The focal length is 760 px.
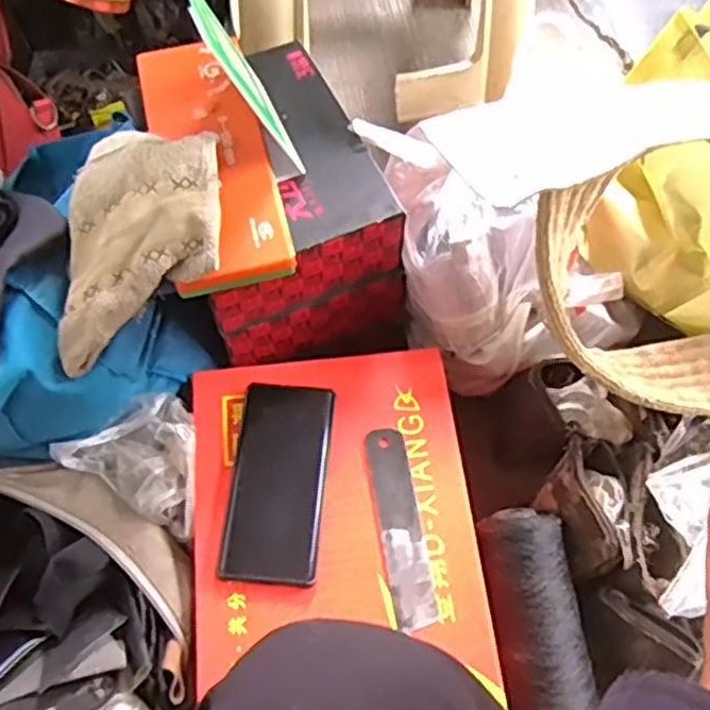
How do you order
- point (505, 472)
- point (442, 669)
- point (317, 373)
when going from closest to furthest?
point (442, 669)
point (317, 373)
point (505, 472)

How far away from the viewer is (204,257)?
1.704 ft

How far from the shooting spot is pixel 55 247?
1.867 feet

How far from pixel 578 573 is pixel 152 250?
0.418 meters

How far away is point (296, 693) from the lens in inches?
11.09

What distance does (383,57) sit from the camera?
38.27 inches

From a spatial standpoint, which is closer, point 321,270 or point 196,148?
point 196,148

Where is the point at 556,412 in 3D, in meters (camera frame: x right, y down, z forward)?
(0.180, 0.052, 0.673)

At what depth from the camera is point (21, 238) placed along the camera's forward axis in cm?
56.0

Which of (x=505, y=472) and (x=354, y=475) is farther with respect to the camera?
(x=505, y=472)

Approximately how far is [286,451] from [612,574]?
280 millimetres

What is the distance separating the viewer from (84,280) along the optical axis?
543mm

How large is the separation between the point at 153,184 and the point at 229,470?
0.760 ft

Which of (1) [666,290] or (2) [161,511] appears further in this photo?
(1) [666,290]

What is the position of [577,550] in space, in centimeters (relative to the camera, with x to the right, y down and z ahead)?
(18.3, 16.0, 61.8)

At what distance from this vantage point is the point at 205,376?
2.141 ft

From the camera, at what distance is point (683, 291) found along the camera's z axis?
0.669 meters

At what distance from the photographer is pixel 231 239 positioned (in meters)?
0.555

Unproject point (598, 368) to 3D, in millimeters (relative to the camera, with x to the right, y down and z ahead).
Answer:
(192, 10, 593)

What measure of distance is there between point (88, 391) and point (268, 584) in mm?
197

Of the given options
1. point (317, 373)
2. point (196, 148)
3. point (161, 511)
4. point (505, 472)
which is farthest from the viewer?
point (505, 472)

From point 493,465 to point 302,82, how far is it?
1.338ft

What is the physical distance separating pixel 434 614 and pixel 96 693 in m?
0.245
